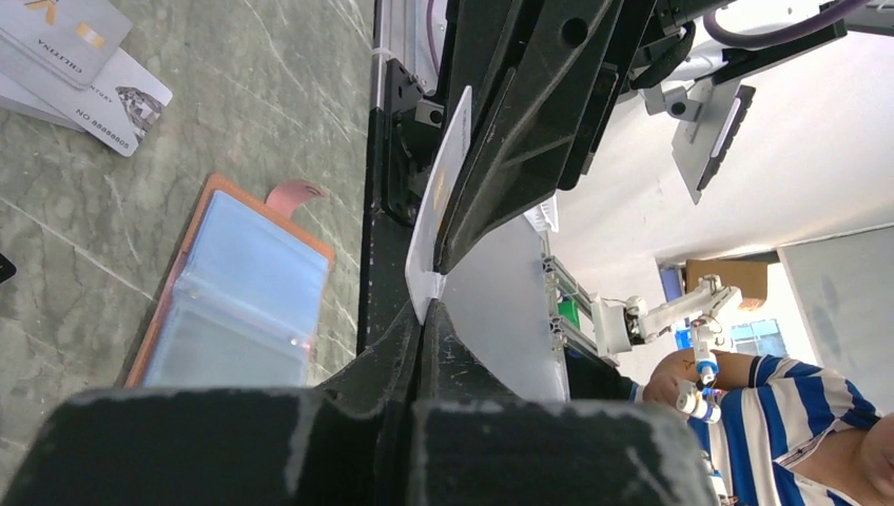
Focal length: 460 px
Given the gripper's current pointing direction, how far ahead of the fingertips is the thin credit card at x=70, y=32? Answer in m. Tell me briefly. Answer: Close to 0.138 metres.
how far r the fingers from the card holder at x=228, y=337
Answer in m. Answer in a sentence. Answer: It measures 0.158 metres.
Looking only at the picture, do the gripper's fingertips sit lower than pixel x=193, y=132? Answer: Yes.
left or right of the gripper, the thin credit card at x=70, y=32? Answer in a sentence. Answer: It's left for the thin credit card at x=70, y=32.
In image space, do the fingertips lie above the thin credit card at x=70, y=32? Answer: No.
